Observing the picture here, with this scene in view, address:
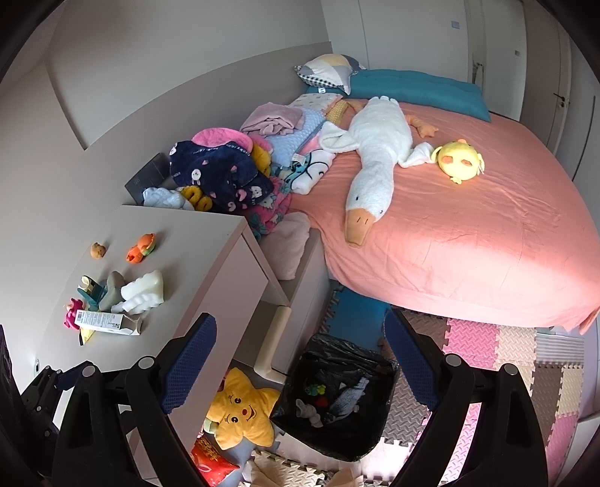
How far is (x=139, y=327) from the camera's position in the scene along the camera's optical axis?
258 mm

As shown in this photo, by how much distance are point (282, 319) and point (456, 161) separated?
821mm

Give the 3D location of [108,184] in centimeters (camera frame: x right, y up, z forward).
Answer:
(-55.8, 19.7, 47.6)

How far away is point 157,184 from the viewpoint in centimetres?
63.7

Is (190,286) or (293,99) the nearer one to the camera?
(190,286)

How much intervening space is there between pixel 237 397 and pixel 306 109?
1.254 meters

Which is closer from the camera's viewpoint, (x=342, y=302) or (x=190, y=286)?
(x=190, y=286)

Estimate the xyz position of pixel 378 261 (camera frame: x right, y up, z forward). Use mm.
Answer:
(259, -31, 729)

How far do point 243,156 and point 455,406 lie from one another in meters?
0.626

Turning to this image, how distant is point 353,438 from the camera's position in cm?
60.8

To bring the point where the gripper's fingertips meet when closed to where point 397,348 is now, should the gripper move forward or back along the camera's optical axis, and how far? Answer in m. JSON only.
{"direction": "back", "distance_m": 0.036}

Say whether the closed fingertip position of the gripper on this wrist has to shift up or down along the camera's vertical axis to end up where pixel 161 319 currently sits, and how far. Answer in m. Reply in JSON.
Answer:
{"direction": "down", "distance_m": 0.058}

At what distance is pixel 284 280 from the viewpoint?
0.654 metres

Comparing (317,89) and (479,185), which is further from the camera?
(317,89)

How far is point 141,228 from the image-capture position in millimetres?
414

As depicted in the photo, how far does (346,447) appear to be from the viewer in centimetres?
54.3

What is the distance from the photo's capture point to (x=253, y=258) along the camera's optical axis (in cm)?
41.2

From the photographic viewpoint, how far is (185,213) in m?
0.401

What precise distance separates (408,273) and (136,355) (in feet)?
2.518

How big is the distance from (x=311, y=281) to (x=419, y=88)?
151.7 cm

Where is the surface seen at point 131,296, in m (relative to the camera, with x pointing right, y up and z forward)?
(-0.249, -0.067, 0.270)

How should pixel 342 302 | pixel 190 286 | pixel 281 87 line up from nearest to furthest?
pixel 190 286, pixel 342 302, pixel 281 87

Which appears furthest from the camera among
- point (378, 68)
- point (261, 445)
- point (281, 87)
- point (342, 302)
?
point (378, 68)

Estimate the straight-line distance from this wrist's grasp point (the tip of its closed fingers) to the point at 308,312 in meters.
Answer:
0.670

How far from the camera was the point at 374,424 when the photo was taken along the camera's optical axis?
0.559 metres

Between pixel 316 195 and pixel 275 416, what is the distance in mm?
740

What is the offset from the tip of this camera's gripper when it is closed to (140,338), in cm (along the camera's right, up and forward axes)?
(-23.0, -8.7, 12.5)
